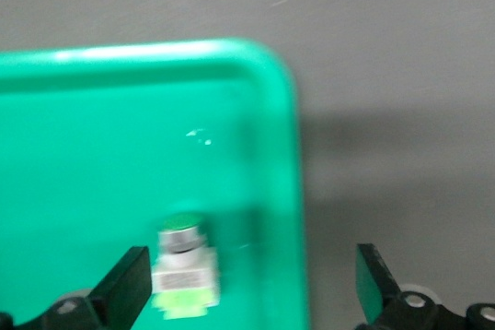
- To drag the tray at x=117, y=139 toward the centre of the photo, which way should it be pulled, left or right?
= right
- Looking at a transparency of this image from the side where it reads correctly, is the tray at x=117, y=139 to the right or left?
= left
